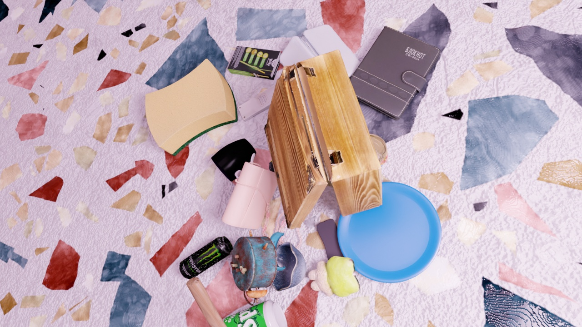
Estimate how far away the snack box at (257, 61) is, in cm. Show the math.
Edge pixels: (231, 57), (279, 65)
Actual size ≈ 14.1 cm
Apparent size = √((279 − 231)² + (65 − 57)²) = 49 px
Focal length ≈ 420 px
Distance from the camera = focal length × actual size / apparent size = 420 × 14.1 / 49 = 120.9 cm
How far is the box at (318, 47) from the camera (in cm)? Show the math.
Edge pixels: (283, 50), (359, 62)
Actual size ≈ 20.8 cm
Apparent size = √((359 − 283)² + (62 − 50)²) = 77 px
Distance from the camera = focal length × actual size / apparent size = 420 × 20.8 / 77 = 113.5 cm
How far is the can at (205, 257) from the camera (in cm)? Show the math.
Edge pixels: (181, 273), (230, 241)
Actual size ≈ 14.6 cm
Apparent size = √((230 − 181)² + (273 − 241)²) = 59 px
Distance from the camera = focal length × actual size / apparent size = 420 × 14.6 / 59 = 103.9 cm
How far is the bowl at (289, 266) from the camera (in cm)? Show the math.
Edge pixels: (287, 242), (281, 290)
Actual size ≈ 11.2 cm
Apparent size = √((287 − 281)² + (290 − 242)²) = 48 px
Distance from the camera = focal length × actual size / apparent size = 420 × 11.2 / 48 = 98.0 cm
